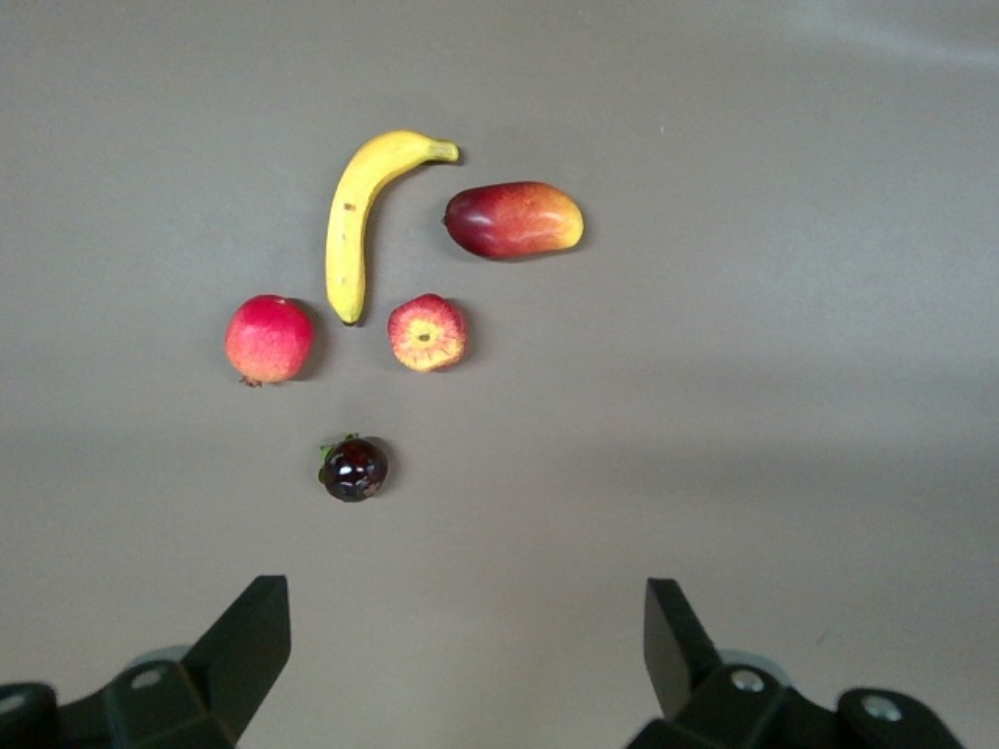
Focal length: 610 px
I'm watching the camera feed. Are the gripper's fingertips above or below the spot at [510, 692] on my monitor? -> In the shot, the gripper's fingertips are above the spot at [510, 692].
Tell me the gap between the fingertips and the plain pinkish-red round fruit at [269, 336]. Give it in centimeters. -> Distance is 42.7 cm.
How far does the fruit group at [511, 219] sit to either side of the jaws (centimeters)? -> That's 1.5 cm right.
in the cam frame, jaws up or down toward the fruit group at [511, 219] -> It has to go up to point at the fruit group at [511, 219].
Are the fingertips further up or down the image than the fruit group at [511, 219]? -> The fingertips are further down in the image.
